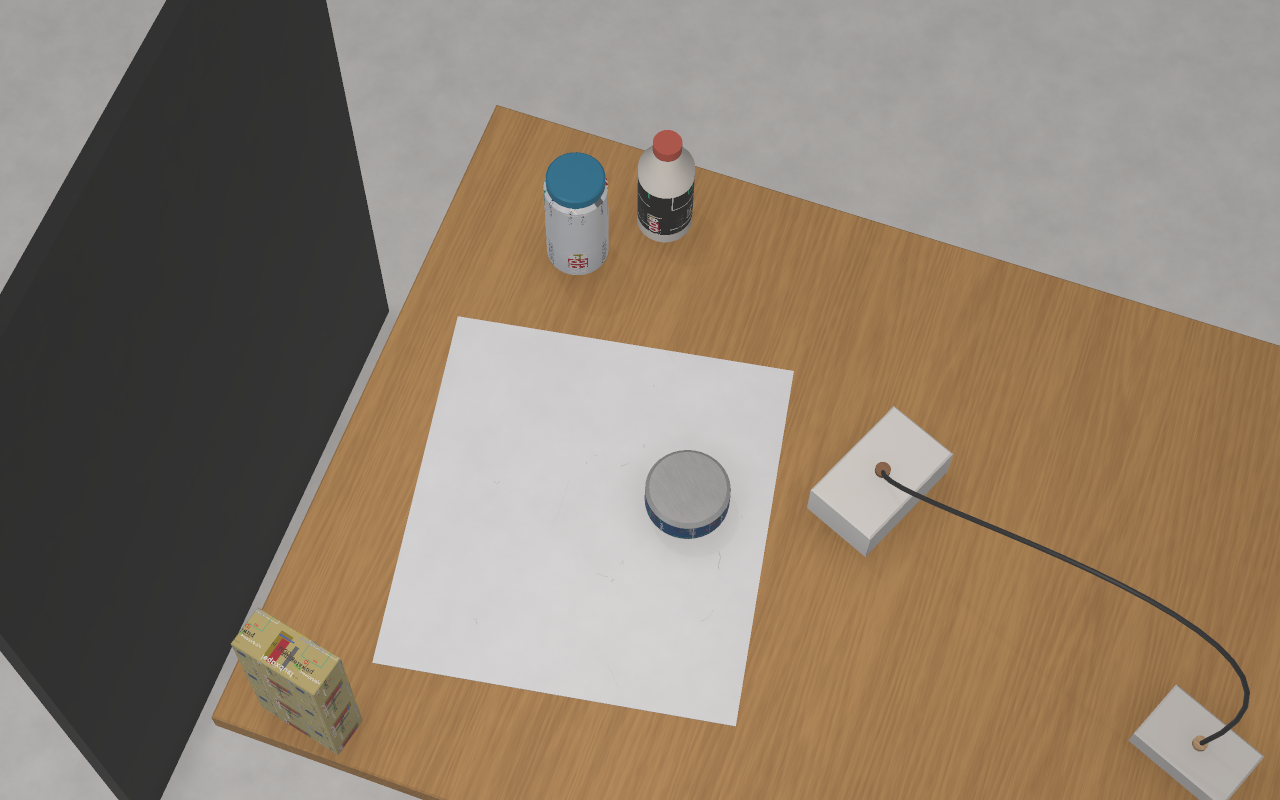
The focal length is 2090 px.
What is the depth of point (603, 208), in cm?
211.1
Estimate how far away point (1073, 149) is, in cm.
301.9
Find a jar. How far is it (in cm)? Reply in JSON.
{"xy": [576, 213], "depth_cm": 209.1}
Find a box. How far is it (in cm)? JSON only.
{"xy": [298, 680], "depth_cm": 181.8}
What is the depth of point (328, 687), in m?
1.840
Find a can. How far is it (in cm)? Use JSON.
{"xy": [687, 494], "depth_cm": 205.9}
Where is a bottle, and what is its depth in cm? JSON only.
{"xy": [665, 188], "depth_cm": 213.3}
